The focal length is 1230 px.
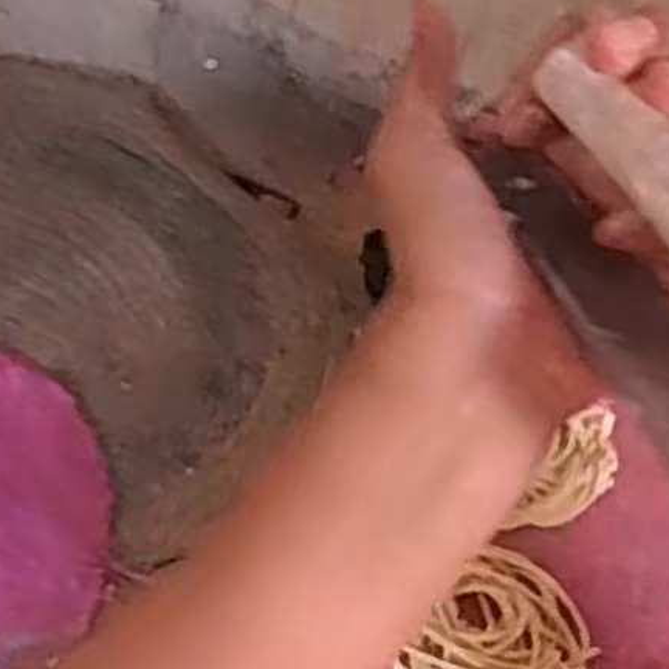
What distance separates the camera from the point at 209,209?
0.934 m

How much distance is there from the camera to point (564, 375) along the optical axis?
33.1 centimetres

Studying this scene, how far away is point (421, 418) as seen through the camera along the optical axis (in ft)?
1.052

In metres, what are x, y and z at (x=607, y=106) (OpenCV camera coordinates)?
(0.063, -0.053, 0.297)

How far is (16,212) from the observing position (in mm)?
895

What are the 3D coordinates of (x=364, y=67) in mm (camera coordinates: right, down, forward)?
(20, -194, 920)

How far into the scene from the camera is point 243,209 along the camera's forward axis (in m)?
0.948

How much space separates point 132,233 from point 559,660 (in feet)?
1.847

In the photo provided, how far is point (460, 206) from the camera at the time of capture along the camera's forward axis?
33.1 cm

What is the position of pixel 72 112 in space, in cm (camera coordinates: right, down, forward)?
(-20.4, -17.1, 95.0)

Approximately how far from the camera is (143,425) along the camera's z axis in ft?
2.647

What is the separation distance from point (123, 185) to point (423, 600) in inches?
25.61

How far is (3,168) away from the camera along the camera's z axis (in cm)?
92.4

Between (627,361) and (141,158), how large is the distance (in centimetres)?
67.2

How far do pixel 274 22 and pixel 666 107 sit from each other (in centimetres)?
71.2

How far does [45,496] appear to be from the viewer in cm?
75.2
